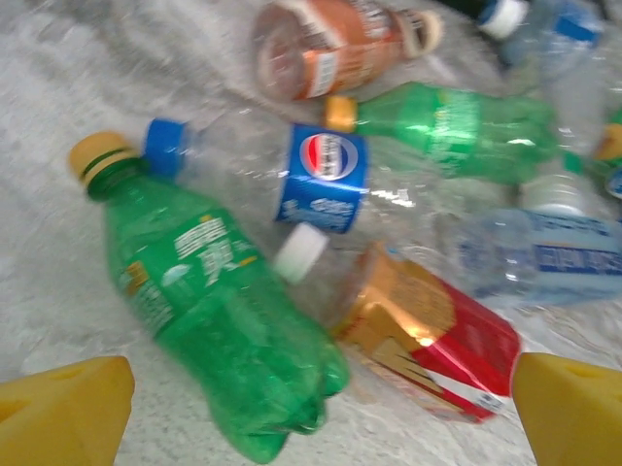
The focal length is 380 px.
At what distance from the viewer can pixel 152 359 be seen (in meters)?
0.186

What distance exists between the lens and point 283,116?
26.0 centimetres

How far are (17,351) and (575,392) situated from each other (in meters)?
0.209

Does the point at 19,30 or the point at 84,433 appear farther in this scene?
the point at 19,30

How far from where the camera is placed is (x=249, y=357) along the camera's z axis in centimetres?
14.8

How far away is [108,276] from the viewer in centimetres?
19.2

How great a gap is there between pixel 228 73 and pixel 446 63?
19.9 cm

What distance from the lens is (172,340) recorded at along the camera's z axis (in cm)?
14.9

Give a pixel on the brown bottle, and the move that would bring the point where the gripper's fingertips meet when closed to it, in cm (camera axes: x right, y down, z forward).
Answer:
(340, 44), offset (1.3, -14.7, 13.0)

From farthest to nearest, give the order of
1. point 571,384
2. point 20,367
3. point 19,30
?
point 19,30 → point 20,367 → point 571,384

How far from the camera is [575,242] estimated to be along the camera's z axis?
0.230 meters

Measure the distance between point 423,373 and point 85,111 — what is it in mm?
231

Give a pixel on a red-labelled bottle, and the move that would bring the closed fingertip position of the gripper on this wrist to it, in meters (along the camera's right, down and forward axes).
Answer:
(432, 344), offset (0.053, 0.016, 0.082)

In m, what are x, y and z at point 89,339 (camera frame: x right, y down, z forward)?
(-0.108, 0.051, 0.180)

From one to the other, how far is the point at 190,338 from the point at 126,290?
0.109 feet

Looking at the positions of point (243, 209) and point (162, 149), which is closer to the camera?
point (162, 149)

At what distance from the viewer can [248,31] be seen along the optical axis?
0.276m

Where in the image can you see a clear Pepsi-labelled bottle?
[321, 179]

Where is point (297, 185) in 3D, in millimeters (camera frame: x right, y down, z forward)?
(-9, -23, 187)

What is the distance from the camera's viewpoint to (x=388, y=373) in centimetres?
18.6

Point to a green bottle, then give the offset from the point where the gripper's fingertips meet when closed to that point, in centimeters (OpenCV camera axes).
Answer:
[215,311], offset (-4.0, -0.5, 5.5)
